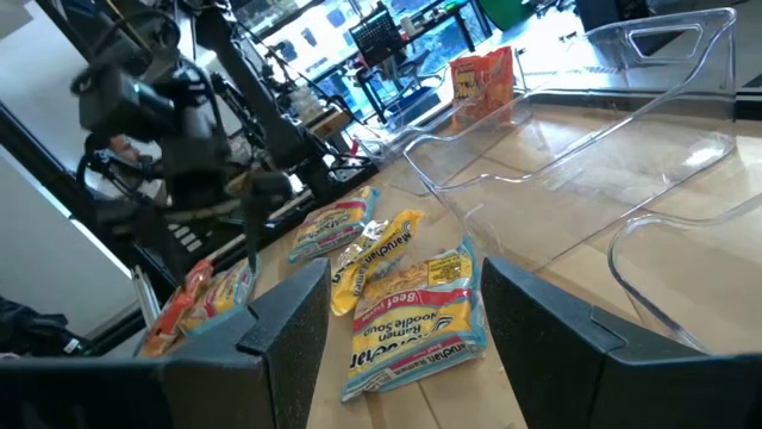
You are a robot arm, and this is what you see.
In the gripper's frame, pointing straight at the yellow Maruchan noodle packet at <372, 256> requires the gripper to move down.
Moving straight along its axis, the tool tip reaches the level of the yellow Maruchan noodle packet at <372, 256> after 26 centimetres.
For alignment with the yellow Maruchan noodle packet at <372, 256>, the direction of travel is left.
